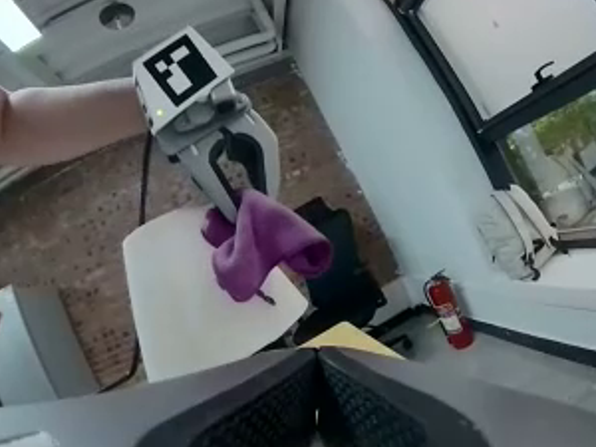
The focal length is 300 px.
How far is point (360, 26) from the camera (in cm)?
146.6
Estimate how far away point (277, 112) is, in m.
2.477
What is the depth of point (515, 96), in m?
1.148
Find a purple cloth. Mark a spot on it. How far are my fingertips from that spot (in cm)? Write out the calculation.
Where the fingertips would meet: at (300, 342), depth ≈ 10.7 cm
Purple cloth: at (267, 239), depth ≈ 27.1 cm
Forward = object depth − fingertip depth = 27.1 − 10.7 = 16.4 cm
Right of the fingertips ≈ -4.1 cm
Down from the fingertips ≈ -1.8 cm
Straight-line distance = √(forward² + right² + down²) = √(16.4² + (-4.1)² + (-1.8)²) = 17.0 cm
